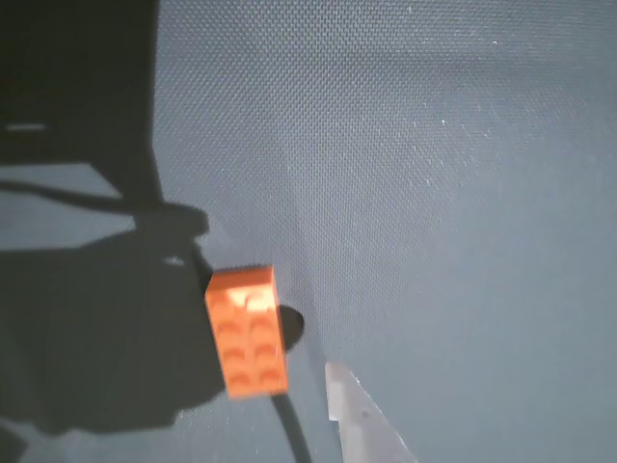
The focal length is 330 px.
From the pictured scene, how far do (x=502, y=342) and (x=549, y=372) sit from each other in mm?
23

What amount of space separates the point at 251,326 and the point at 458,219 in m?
0.063

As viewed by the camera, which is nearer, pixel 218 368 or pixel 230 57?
pixel 230 57

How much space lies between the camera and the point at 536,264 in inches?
3.86

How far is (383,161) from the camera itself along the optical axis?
0.087 metres

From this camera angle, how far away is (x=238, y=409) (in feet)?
0.350

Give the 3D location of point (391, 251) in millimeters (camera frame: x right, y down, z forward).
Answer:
(31, -1, 94)

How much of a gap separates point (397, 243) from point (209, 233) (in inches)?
2.04

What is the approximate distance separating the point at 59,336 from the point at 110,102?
0.065 m

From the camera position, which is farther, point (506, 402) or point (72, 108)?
point (506, 402)

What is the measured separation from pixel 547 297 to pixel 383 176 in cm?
6.5

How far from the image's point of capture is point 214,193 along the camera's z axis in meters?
0.086

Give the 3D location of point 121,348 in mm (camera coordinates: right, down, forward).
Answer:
(-46, 28, 97)

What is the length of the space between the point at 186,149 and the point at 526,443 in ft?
0.498

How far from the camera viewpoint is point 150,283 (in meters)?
0.092

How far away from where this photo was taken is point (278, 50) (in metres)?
0.077

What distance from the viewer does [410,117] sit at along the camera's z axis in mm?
84

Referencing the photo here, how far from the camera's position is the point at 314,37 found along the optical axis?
0.077 metres

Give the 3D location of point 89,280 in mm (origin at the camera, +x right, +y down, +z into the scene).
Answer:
(-52, 7, 90)

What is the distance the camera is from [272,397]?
0.349 ft

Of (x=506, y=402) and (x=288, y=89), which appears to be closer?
(x=288, y=89)
